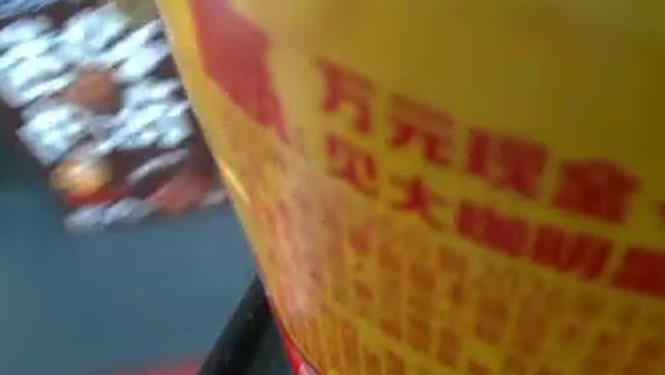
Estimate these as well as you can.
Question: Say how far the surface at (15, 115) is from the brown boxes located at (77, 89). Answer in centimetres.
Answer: They're about 3.1 cm apart.

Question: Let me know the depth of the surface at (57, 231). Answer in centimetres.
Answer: 36.6 cm.

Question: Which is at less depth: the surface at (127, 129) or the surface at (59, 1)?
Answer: The nearer one is the surface at (59, 1).

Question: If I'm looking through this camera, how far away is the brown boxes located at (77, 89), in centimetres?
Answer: It's 29.9 cm away.

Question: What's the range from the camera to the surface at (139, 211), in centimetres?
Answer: Approximately 35.1 cm.

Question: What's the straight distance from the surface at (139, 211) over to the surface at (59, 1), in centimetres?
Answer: Best guess: 11.4 cm.

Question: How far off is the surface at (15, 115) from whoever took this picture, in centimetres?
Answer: Its depth is about 30.7 cm.

